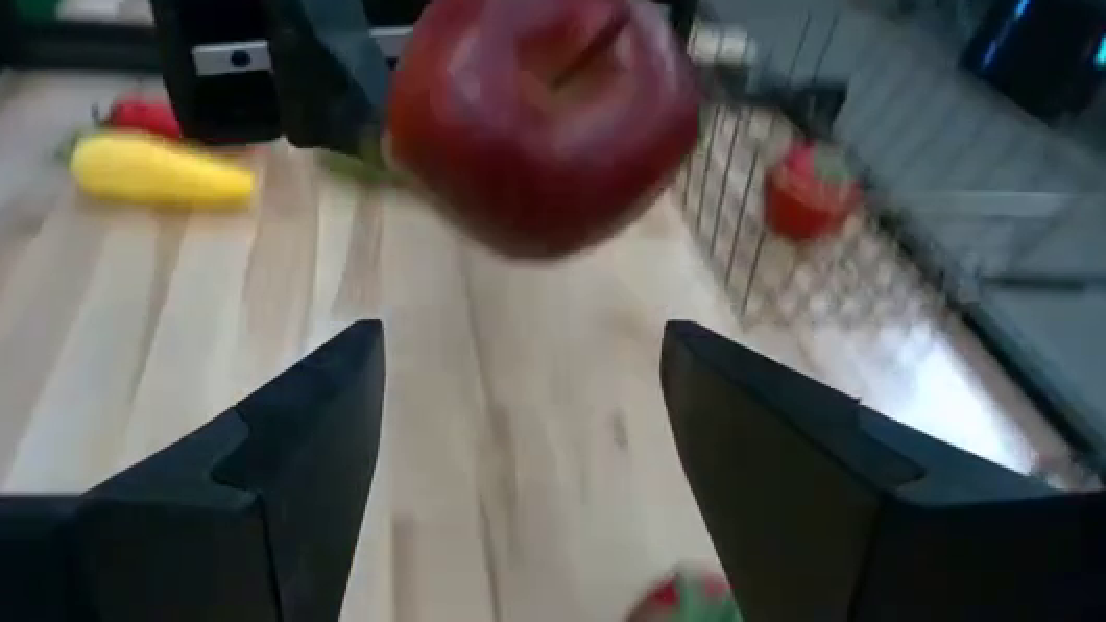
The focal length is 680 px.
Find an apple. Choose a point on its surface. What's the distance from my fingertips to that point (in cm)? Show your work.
Where the fingertips would meet: pixel (543, 356), depth: about 10.9 cm
Apple: pixel (543, 97), depth: about 12.4 cm
Forward = object depth - fingertip depth = 12.4 - 10.9 = 1.5 cm
Right of the fingertips: about 0.1 cm
Down from the fingertips: about -4.5 cm
Straight-line distance = sqrt(forward^2 + right^2 + down^2) = sqrt(1.5^2 + 0.1^2 + (-4.5)^2) = 4.7 cm
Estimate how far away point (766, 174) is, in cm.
53.0
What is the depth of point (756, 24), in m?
3.071
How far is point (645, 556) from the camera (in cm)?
32.4
